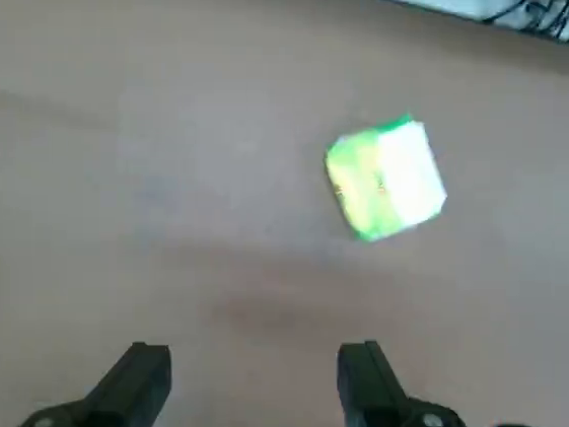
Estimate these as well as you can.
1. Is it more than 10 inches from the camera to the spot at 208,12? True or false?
true
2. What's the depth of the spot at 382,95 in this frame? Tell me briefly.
Approximately 20.6 inches.
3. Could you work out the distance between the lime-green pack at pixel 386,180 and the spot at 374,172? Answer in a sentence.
I'd say 0.6 inches.
